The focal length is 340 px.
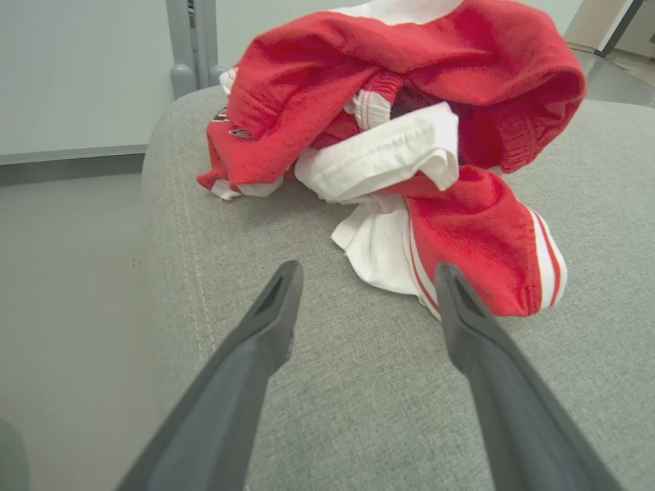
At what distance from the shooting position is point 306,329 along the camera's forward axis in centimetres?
17.7

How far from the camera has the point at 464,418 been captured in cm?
14.9

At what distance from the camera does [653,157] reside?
15.44 inches

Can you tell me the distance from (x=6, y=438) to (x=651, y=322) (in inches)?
25.64

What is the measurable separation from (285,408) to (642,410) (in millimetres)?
187

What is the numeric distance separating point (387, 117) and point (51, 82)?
66.0cm

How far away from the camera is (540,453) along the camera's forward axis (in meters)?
0.051

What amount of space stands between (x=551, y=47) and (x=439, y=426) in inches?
6.83

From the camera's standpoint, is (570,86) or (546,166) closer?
(570,86)

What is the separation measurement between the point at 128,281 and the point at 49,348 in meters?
0.134

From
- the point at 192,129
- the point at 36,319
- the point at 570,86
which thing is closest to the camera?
the point at 570,86

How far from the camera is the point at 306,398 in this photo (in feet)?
0.518

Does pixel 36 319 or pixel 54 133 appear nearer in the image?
pixel 36 319

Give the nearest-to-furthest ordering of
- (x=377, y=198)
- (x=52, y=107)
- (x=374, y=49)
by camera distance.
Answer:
(x=374, y=49), (x=377, y=198), (x=52, y=107)

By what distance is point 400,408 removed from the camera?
15.2 centimetres

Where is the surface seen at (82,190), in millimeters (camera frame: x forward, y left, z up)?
(685, 479, 108)

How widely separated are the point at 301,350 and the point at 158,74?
0.648 meters

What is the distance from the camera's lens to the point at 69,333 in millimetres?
498

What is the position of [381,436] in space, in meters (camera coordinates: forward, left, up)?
(0.145, -0.024, -0.085)

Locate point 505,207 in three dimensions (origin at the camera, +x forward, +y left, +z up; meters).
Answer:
(0.148, -0.082, 0.017)

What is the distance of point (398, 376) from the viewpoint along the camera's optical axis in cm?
16.0

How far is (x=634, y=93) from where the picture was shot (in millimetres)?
2165

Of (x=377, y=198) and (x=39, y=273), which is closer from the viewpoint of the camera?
(x=377, y=198)
